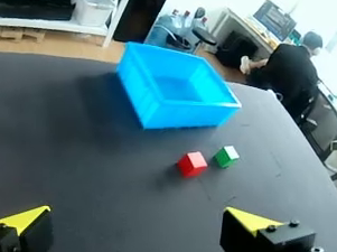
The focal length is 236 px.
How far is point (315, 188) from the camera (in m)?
0.549
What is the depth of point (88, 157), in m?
0.322
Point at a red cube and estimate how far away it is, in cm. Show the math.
Pixel: (192, 163)
Opposite edges: (183, 174), (201, 154)
Apparent size = √((201 - 183)² + (174 - 154)²) = 27 px
Real size ≈ 4.4 cm
Depth = focal length × real size / apparent size = 236 × 4.4 / 27 = 38.5 cm
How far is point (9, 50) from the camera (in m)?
1.423
